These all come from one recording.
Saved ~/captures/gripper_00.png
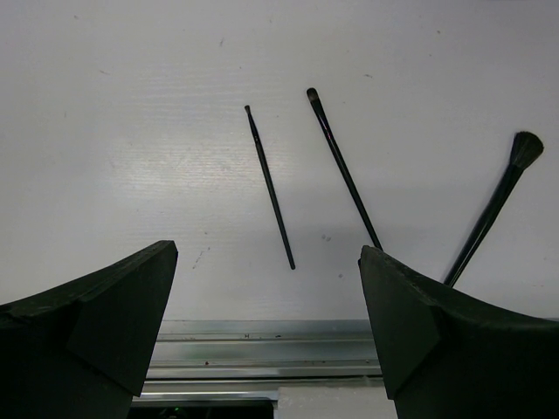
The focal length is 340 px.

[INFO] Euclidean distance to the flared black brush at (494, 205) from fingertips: 27.9 centimeters
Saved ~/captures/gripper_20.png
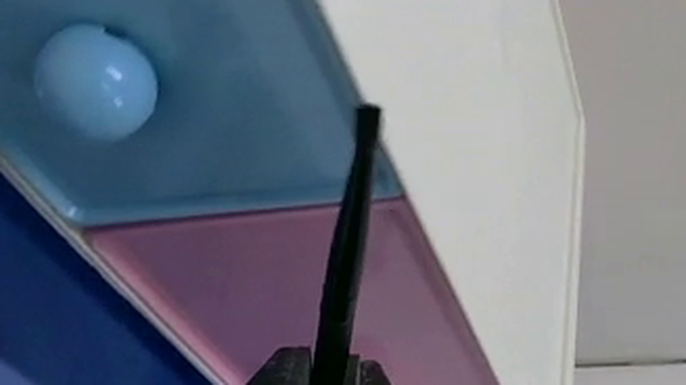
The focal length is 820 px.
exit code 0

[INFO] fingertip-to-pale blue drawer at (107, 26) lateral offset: left 3.3 centimeters
